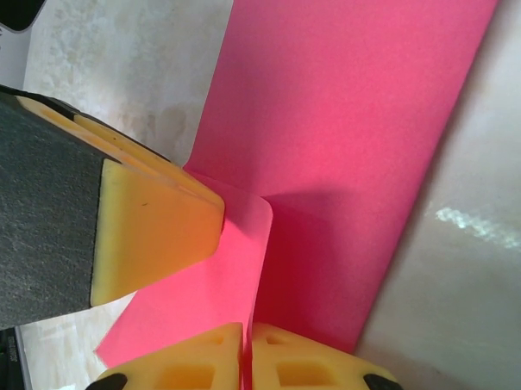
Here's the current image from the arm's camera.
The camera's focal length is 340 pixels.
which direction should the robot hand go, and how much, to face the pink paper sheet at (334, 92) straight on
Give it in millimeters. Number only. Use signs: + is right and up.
[+23, +62]
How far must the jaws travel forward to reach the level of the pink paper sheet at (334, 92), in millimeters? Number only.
25
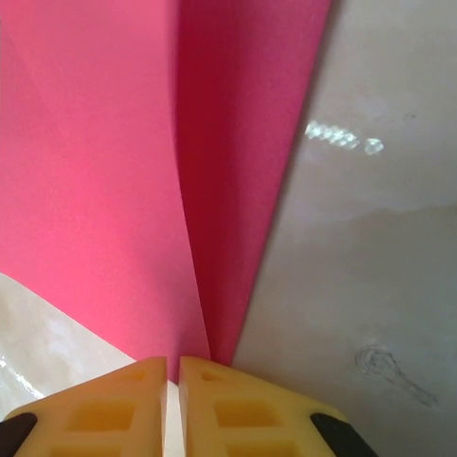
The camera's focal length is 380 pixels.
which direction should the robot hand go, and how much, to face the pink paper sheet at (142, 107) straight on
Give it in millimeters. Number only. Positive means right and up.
[-7, +61]
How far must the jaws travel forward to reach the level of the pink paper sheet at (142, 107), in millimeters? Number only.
18
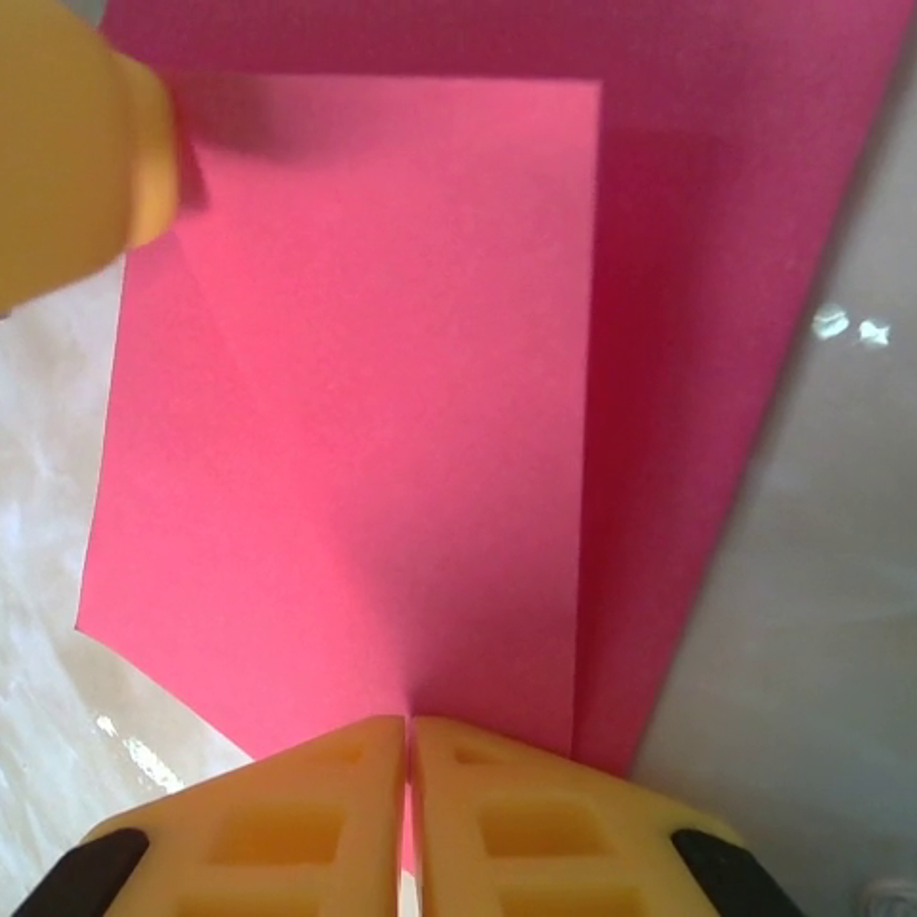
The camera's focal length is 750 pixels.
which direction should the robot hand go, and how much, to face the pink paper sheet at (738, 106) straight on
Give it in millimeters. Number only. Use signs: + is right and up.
[+26, +72]
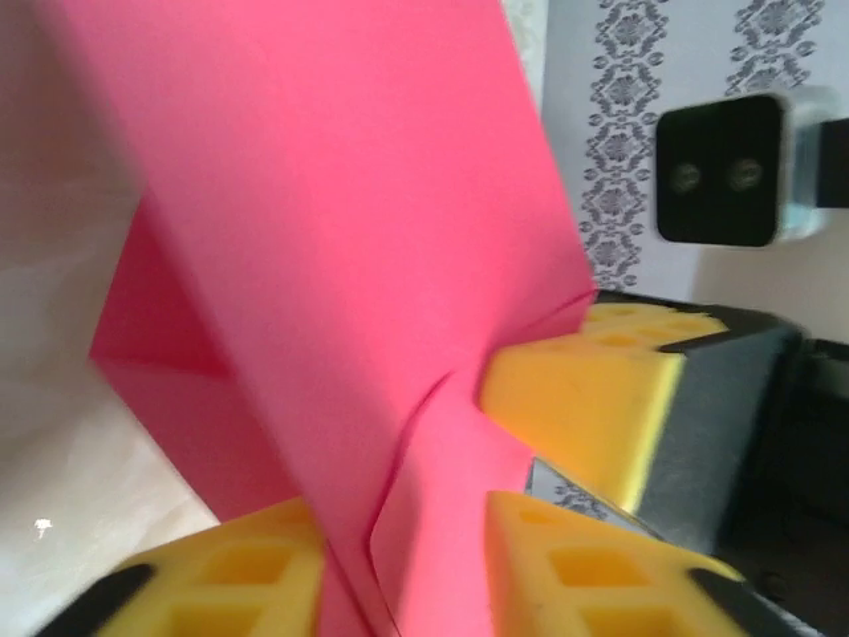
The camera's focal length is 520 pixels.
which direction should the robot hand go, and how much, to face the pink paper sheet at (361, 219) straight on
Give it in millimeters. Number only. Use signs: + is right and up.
[-9, +52]
